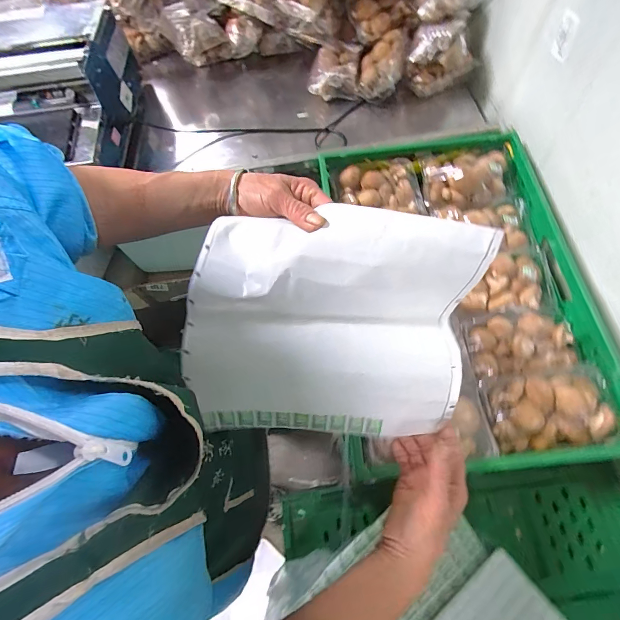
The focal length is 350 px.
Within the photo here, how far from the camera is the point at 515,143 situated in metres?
0.644

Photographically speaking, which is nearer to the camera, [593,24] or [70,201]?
[70,201]

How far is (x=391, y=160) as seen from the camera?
0.702 m

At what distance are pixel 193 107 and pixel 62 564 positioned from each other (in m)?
1.046

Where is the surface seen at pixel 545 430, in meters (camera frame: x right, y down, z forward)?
(0.333, 0.169, 0.460)

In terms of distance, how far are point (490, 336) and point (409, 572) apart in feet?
1.190

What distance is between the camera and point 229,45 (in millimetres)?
868

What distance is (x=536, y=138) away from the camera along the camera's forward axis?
0.655 meters

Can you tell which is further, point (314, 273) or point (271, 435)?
point (271, 435)

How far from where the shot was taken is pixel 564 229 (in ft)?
1.986

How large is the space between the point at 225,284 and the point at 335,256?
110 mm

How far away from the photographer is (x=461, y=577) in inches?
20.67

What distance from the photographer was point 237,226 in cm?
34.6

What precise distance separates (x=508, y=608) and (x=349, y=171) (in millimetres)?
773

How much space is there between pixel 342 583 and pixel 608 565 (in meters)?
0.505

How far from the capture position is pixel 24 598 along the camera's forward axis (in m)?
0.163

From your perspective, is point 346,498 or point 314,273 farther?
point 346,498

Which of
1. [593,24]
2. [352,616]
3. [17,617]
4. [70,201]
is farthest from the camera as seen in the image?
[593,24]

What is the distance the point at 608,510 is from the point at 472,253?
574 mm

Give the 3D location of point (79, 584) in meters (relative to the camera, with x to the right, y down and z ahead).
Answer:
(-0.119, 0.143, 0.186)

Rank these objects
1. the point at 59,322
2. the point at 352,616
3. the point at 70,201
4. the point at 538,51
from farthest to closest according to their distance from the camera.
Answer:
the point at 538,51
the point at 70,201
the point at 352,616
the point at 59,322

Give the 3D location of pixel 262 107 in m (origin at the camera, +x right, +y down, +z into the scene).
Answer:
(-0.121, -0.543, 0.957)

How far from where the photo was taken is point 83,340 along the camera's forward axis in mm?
245
